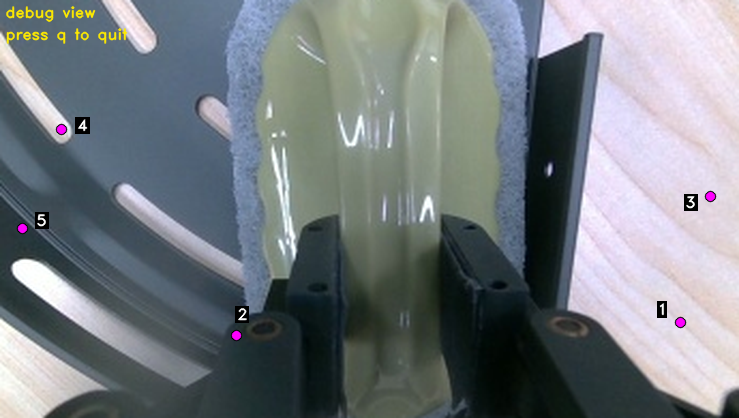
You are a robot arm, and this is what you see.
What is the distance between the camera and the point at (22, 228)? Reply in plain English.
About 5.7 in from the camera.
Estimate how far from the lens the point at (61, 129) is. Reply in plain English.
Looks like 5.7 in.
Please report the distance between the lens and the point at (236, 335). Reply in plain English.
It's roughly 2.7 in from the lens.
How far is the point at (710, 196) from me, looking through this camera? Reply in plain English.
Roughly 6.1 in from the viewpoint.
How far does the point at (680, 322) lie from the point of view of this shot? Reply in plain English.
Around 6.4 in.
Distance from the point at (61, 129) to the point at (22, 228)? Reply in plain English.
About 1.3 in.
